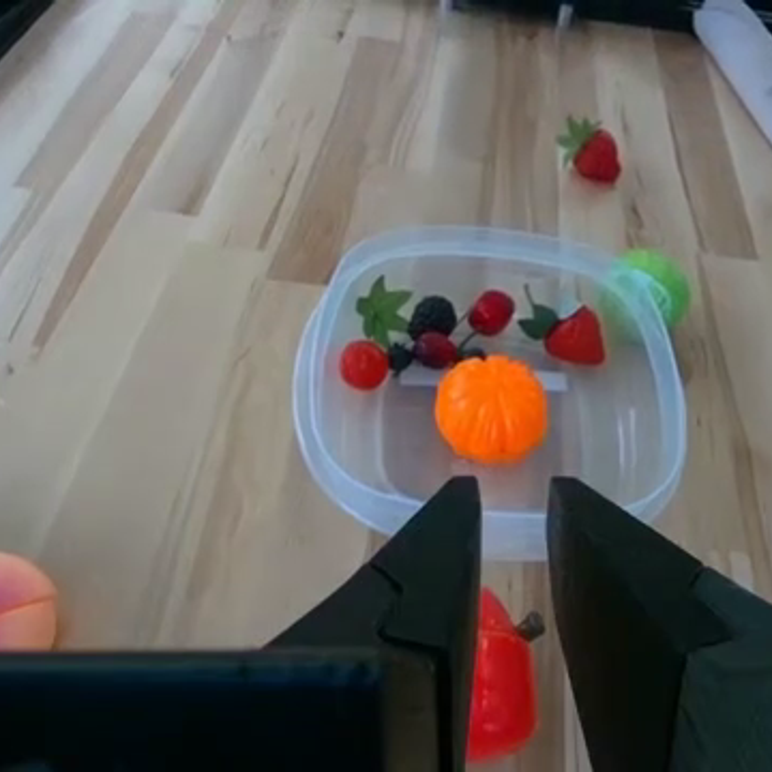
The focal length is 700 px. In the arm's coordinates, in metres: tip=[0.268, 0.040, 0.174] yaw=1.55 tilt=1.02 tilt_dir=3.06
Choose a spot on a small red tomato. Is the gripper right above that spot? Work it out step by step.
Small red tomato: pixel (363, 363)
Spot straight below the gripper: (442, 759)
Gap right in the image ≈ -0.044 m
Gap up in the image ≈ 0.171 m
Image right, in the arm's axes = (cos(yaw), sin(yaw)) = (cos(1.55), sin(1.55)) = (0.021, 1.000)
Image up, in the arm's axes = (-sin(yaw), cos(yaw)) = (-1.000, 0.021)
Move = gap right × image right + gap up × image up = -0.044 × (0.021, 1.000) + 0.171 × (-1.000, 0.021) = (-0.172, -0.040) m
Target = tip + move = (0.268, 0.040) + (-0.172, -0.040) = (0.096, 0.000) m
Length of the move = √((-0.172)² + (-0.040)²) = 0.177 m
Lined up (within 0.02 m)? 0.177 ≥ 0.02, so no
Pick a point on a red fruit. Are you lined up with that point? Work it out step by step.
Red fruit: pixel (436, 350)
Spot straight below the gripper: (442, 759)
Gap right in the image ≈ -0.009 m
Gap up in the image ≈ 0.184 m
Image right, in the arm's axes = (cos(yaw), sin(yaw)) = (cos(1.55), sin(1.55)) = (0.021, 1.000)
Image up, in the arm's axes = (-sin(yaw), cos(yaw)) = (-1.000, 0.021)
Move = gap right × image right + gap up × image up = -0.009 × (0.021, 1.000) + 0.184 × (-1.000, 0.021) = (-0.184, -0.005) m
Target = tip + move = (0.268, 0.040) + (-0.184, -0.005) = (0.084, 0.035) m
Length of the move = √((-0.184)² + (-0.005)²) = 0.184 m
Lined up (within 0.02 m)? 0.184 ≥ 0.02, so no
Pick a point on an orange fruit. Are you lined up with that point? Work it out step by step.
Orange fruit: pixel (492, 397)
Spot straight below the gripper: (442, 759)
Gap right in the image ≈ 0.017 m
Gap up in the image ≈ 0.140 m
Image right, in the arm's axes = (cos(yaw), sin(yaw)) = (cos(1.55), sin(1.55)) = (0.021, 1.000)
Image up, in the arm's axes = (-sin(yaw), cos(yaw)) = (-1.000, 0.021)
Move = gap right × image right + gap up × image up = 0.017 × (0.021, 1.000) + 0.140 × (-1.000, 0.021) = (-0.140, 0.020) m
Target = tip + move = (0.268, 0.040) + (-0.140, 0.020) = (0.128, 0.060) m
Length of the move = √((-0.140)² + 0.020²) = 0.141 m
Lined up (within 0.02 m)? 0.141 ≥ 0.02, so no
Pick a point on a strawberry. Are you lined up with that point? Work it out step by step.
Strawberry: pixel (588, 146)
Spot straight below the gripper: (442, 759)
Gap right in the image ≈ 0.088 m
Gap up in the image ≈ 0.367 m
Image right, in the arm's axes = (cos(yaw), sin(yaw)) = (cos(1.55), sin(1.55)) = (0.021, 1.000)
Image up, in the arm's axes = (-sin(yaw), cos(yaw)) = (-1.000, 0.021)
Move = gap right × image right + gap up × image up = 0.088 × (0.021, 1.000) + 0.367 × (-1.000, 0.021) = (-0.365, 0.096) m
Target = tip + move = (0.268, 0.040) + (-0.365, 0.096) = (-0.097, 0.136) m
Length of the move = √((-0.365)² + 0.096²) = 0.377 m
Lined up (within 0.02 m)? 0.377 ≥ 0.02, so no
